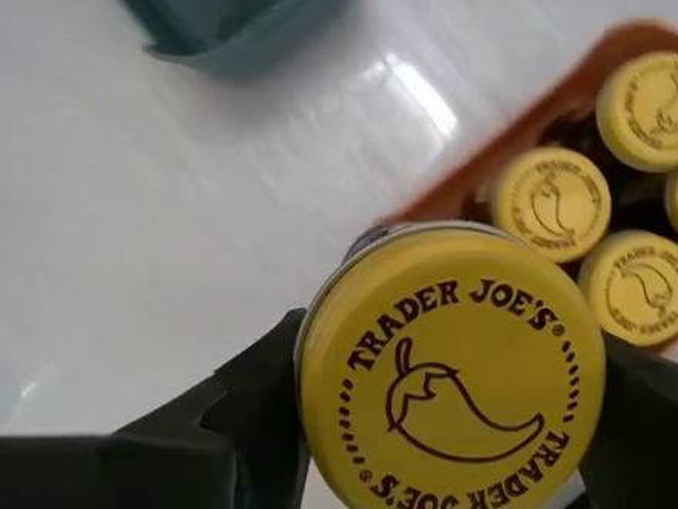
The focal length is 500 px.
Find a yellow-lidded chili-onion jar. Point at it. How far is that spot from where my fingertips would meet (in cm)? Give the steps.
Where the fingertips would meet: at (436, 331), depth ≈ 10.9 cm
Yellow-lidded chili-onion jar: at (452, 349), depth ≈ 7.6 cm
Forward = object depth - fingertip depth = 7.6 - 10.9 = -3.3 cm
Right of the fingertips ≈ -0.1 cm
Down from the fingertips ≈ -0.3 cm
Straight-line distance = sqrt(forward^2 + right^2 + down^2) = sqrt((-3.3)^2 + (-0.1)^2 + (-0.3)^2) = 3.3 cm
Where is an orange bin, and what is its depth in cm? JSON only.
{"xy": [634, 37], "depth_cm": 25.1}
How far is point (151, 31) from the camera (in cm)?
27.4
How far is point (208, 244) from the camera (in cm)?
32.7
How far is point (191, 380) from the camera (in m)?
0.329
